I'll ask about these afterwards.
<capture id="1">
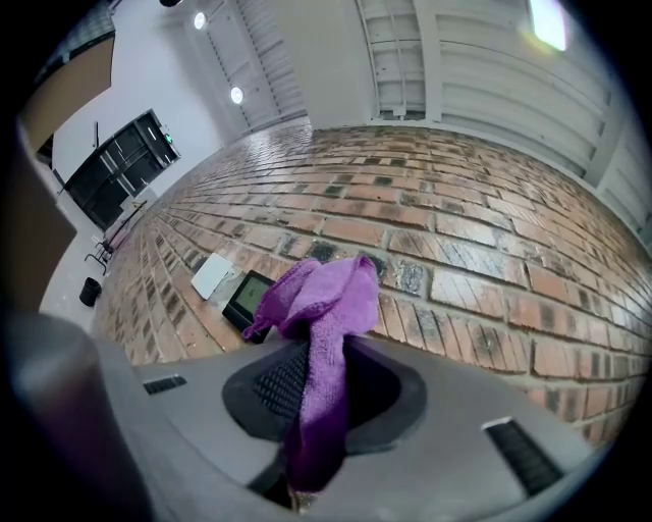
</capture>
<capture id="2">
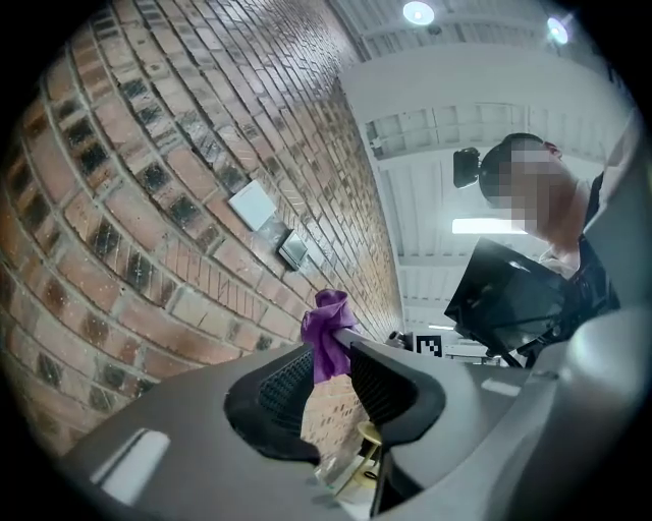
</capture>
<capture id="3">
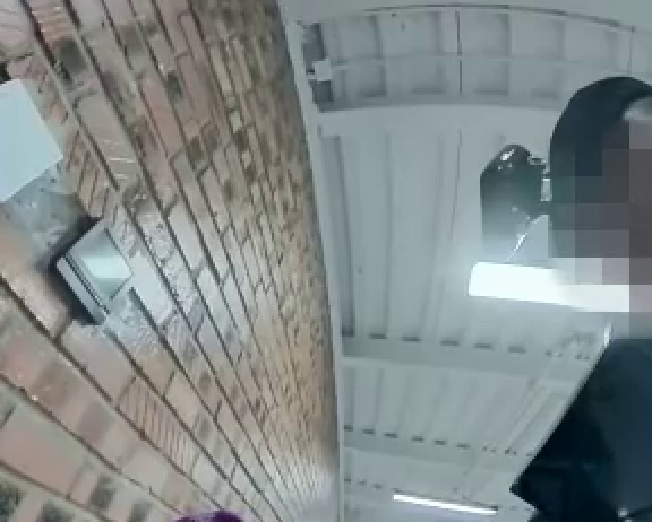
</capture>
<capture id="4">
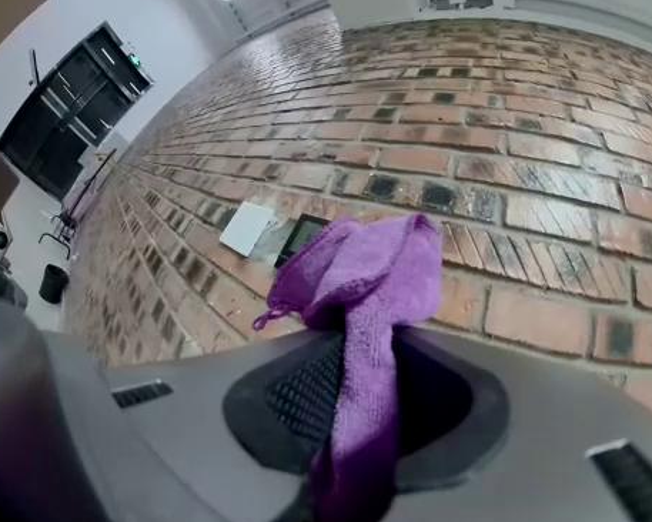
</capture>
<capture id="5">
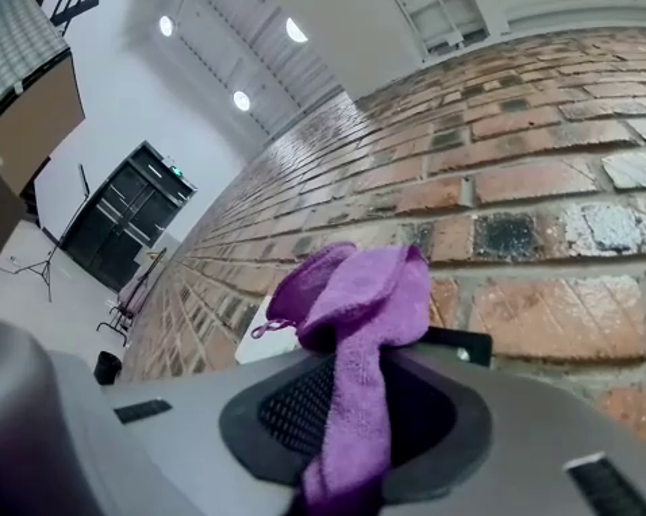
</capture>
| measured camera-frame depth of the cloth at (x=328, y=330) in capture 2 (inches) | 9.6 |
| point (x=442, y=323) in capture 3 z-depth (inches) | 88.2 |
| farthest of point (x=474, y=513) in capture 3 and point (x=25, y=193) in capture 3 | point (x=474, y=513) in capture 3 |
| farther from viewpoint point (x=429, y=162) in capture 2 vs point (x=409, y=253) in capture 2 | point (x=409, y=253) in capture 2 |
